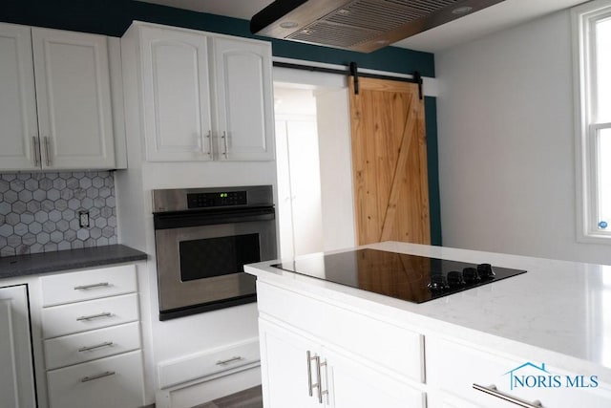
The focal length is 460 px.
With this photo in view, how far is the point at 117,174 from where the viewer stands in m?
2.90

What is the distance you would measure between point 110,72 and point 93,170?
609mm

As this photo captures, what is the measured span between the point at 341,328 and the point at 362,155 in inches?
103

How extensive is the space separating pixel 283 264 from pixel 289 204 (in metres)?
4.34

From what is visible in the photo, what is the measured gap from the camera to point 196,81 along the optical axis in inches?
102

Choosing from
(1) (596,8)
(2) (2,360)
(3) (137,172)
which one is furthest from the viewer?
(1) (596,8)

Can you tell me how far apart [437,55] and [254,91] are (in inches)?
92.9

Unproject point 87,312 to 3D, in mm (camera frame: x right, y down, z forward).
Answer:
(-1108, 553, 2334)

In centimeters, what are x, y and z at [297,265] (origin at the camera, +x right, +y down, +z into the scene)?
(-3, 25, 185)

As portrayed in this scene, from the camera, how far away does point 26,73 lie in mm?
2414

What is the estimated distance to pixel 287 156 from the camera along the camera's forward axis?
6.24 m

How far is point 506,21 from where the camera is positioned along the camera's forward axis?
357cm

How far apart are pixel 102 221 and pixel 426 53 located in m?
3.22

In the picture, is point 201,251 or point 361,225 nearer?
point 201,251

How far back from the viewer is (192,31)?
2.56 meters

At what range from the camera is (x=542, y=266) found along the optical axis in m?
1.57

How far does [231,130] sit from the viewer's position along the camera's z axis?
2.71 metres

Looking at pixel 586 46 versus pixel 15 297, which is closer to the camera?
pixel 15 297

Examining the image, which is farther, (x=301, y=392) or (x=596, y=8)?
(x=596, y=8)

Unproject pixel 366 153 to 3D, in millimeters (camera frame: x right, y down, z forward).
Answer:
(516, -431, 3912)

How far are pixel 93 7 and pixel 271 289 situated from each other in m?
2.15

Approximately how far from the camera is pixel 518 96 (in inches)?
146

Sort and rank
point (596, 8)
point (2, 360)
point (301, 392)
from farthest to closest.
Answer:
point (596, 8)
point (2, 360)
point (301, 392)
